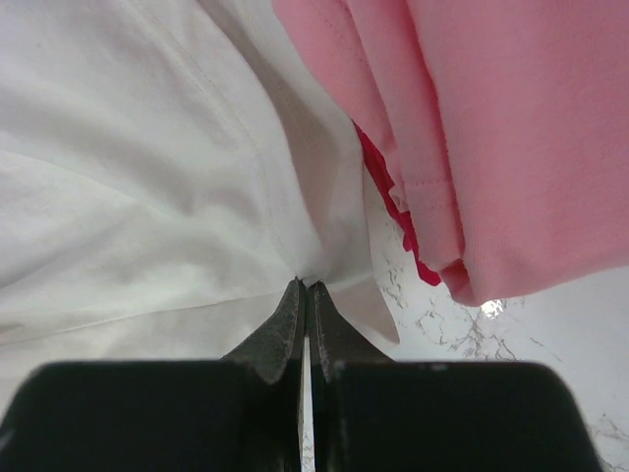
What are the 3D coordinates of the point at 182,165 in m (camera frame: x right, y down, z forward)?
(-0.065, -0.036, 0.192)

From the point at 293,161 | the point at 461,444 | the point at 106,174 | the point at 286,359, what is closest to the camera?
the point at 461,444

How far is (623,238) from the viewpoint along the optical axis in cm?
9.5

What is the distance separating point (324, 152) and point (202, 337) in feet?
0.43

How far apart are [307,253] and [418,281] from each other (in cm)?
6.4

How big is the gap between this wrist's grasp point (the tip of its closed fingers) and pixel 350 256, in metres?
0.04

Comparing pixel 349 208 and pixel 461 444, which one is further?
pixel 349 208

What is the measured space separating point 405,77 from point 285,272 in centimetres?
12.6

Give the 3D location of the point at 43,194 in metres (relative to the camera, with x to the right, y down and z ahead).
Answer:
(-0.153, -0.024, 0.216)

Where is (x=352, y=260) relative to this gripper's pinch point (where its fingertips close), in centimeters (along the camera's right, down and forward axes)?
(2.1, -1.0, 3.6)

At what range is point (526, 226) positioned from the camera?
3.76 inches

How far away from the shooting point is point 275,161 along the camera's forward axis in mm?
175

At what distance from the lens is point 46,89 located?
0.628 feet

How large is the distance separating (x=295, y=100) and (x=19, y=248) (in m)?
0.19

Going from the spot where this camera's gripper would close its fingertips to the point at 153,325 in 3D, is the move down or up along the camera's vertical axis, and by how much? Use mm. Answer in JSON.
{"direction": "down", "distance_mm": 33}

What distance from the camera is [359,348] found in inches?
3.33

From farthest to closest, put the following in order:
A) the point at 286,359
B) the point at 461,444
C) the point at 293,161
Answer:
the point at 293,161, the point at 286,359, the point at 461,444

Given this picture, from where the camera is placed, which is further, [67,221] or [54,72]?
[67,221]

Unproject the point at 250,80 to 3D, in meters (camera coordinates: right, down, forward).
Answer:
(-0.027, -0.069, 0.169)

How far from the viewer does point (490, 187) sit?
0.310ft

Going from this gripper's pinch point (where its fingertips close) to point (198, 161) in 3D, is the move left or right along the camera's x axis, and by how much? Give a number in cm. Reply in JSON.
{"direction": "left", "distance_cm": 5.5}

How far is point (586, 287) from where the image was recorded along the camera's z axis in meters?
0.19

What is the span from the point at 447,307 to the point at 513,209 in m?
0.12

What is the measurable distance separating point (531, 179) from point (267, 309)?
157mm

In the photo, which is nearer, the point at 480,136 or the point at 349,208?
the point at 480,136

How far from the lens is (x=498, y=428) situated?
3.1cm

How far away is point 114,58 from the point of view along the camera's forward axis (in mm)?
177
